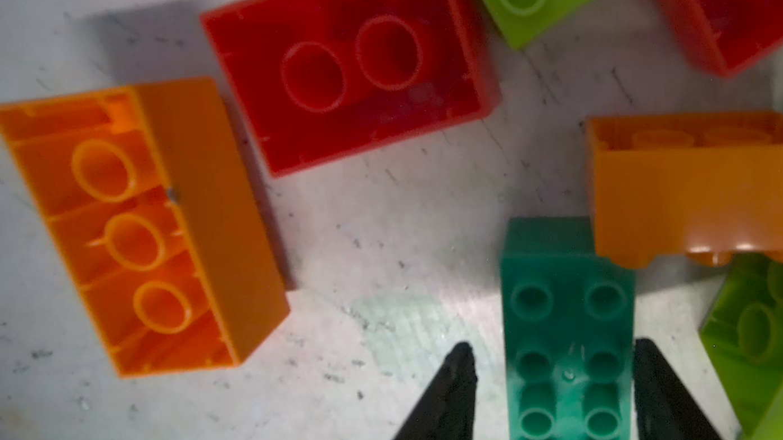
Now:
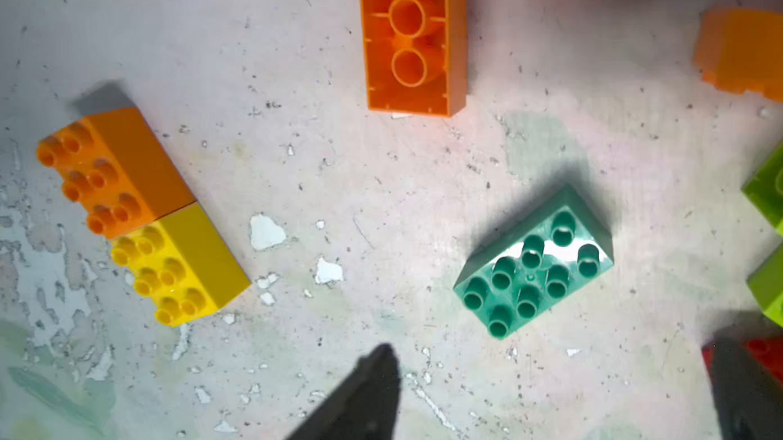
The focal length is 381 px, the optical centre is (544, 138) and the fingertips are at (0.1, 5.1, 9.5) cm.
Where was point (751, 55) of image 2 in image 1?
[646, 221]
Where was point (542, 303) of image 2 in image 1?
out of view
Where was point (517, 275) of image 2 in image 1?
out of view
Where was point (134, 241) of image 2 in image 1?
out of view
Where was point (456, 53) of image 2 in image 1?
[232, 266]
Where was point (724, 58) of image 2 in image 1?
[606, 232]
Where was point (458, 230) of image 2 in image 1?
out of view
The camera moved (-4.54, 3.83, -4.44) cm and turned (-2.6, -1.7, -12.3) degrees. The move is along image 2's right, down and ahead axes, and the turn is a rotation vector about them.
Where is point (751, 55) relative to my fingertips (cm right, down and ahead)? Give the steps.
Match in image 1: (646, 221)
Lens distortion: small
Without the rotation = (646, 221) rotated by (2.6, 1.7, 12.3) degrees = (639, 225)
Shift in y = 225 − 55 = 170 px
Pixels from centre = 225 − 138 = 87 px
Depth = (focal length × move down − pixels from centre × move ahead) / shift = (381 × 3.83 − 87 × (-4.44)) / 170 = (1459.23 − (-386.28)) / 170 = 1845.51 / 170 = 10.9 cm
Right of the camera ≈ 5.9 cm
Down from the camera ≈ -2.2 cm
From the fingertips = (right, down, depth) − fingertips = (5.9, -2.2, 10.9) − (0.1, 5.1, 9.5) = (5.8, -7.3, 1.4) cm
Is that point where the fingertips would close? no
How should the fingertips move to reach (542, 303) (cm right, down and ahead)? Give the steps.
Match in image 1: out of view, so can't triangulate
Depth ≈ 15.7 cm
Right of the camera ≈ -0.1 cm
Down from the camera ≈ 6.3 cm
From the fingertips = (right, down, depth) − fingertips = (-0.1, 6.3, 15.7) − (0.1, 5.1, 9.5) = (-0.2, 1.2, 6.2) cm
Is that point where the fingertips would close? no
